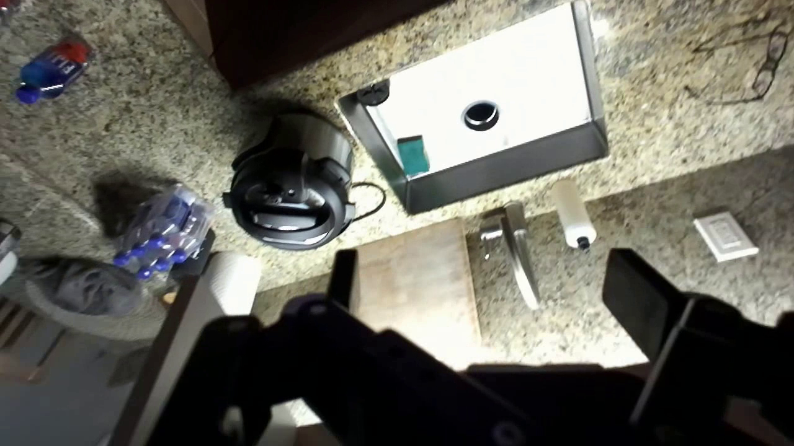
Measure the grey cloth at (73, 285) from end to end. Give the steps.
Actual size ≈ 30.2 cm
Endpoints: (30, 281), (143, 292)
Size in the image = sqrt((143 - 30)^2 + (292 - 281)^2) = 114 px
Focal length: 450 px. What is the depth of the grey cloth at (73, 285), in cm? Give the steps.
Depth = focal length * actual size / size in the image = 450 * 30.2 / 114 = 119.2 cm
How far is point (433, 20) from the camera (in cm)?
84.6
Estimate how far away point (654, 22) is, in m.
0.850
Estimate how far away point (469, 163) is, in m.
1.255
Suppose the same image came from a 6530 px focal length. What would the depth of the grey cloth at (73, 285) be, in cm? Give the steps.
Depth = focal length * actual size / size in the image = 6530 * 30.2 / 114 = 1729.9 cm
